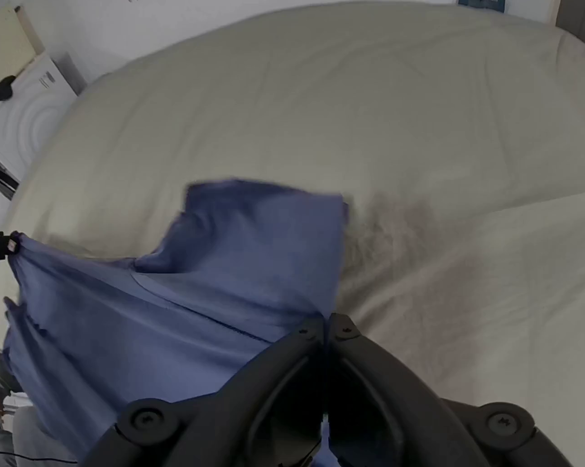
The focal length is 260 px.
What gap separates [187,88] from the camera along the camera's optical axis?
1.431 feet

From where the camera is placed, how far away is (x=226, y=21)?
710 millimetres

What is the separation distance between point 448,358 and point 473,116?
0.866 ft

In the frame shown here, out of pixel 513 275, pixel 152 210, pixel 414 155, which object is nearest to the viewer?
pixel 513 275

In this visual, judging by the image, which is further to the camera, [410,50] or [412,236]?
[410,50]

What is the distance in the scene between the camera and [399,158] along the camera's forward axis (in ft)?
0.765

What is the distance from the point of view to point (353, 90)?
300 millimetres

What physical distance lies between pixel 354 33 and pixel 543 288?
52.1 centimetres

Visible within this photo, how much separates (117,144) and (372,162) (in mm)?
474

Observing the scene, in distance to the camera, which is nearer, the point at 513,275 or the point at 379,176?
the point at 513,275

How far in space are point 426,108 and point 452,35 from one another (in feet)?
0.907

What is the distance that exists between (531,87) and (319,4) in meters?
0.722

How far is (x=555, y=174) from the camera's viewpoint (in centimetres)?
16.8

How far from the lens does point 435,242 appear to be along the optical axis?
19.1cm

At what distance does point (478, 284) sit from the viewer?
166 millimetres

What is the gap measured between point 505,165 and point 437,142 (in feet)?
0.260

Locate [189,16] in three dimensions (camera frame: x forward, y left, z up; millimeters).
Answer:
(698, 430, 795)

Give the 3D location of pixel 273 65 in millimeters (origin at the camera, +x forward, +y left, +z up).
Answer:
(388, 43, 291)

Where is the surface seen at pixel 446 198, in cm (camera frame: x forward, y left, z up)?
(20.3, -13.8, 3.0)

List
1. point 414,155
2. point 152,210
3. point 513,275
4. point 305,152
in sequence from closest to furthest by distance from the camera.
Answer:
1. point 513,275
2. point 414,155
3. point 305,152
4. point 152,210

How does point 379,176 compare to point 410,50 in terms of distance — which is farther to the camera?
point 410,50

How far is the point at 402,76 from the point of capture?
0.290 metres

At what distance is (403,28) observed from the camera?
0.371 meters
